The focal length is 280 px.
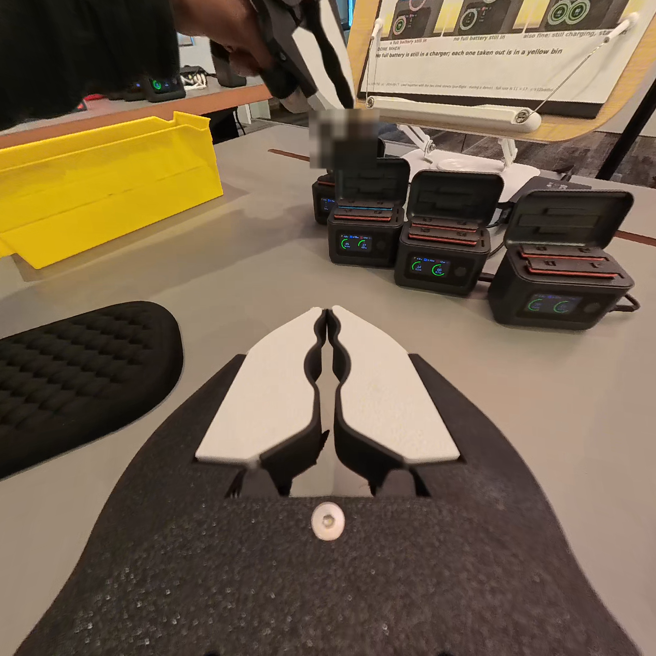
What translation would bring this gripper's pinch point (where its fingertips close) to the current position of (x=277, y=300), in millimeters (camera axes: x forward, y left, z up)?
(131, 50, 19)

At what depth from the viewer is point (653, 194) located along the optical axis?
38.0 cm

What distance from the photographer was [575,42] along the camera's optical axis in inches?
10.28

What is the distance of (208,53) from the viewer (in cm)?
329.4

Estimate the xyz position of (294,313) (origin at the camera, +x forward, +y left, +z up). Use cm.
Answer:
(26.1, 3.2, 1.4)

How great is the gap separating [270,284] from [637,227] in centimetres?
43.7

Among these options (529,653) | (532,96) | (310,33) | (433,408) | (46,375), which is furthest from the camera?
(532,96)

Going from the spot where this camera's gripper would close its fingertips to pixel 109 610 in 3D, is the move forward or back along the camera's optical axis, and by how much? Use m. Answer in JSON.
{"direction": "back", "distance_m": 0.104}

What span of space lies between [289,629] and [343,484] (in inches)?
5.28

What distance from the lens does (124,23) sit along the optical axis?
0.206m

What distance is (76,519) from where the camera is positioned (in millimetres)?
157

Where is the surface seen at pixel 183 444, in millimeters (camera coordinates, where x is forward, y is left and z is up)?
(67, 35, -28)

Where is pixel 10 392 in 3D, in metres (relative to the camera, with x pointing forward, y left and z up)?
(0.194, 0.224, -0.046)

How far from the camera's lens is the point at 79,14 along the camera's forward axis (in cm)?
19.4

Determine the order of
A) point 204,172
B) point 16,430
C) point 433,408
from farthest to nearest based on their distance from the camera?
point 204,172, point 16,430, point 433,408

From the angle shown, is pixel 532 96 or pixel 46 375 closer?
pixel 46 375

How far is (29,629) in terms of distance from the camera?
0.420ft

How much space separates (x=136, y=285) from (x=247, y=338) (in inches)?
6.41

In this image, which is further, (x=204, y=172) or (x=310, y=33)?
(x=204, y=172)

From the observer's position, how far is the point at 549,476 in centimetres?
15.8

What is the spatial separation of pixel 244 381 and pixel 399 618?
0.207ft

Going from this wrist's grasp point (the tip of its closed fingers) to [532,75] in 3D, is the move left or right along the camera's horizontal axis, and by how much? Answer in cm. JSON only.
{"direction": "right", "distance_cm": 20.9}

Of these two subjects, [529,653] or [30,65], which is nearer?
[529,653]

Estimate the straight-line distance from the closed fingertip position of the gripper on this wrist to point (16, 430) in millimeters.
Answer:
213

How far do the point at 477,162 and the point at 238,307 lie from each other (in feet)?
1.564

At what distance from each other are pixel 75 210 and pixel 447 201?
0.418m

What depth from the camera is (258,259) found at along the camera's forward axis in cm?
32.6
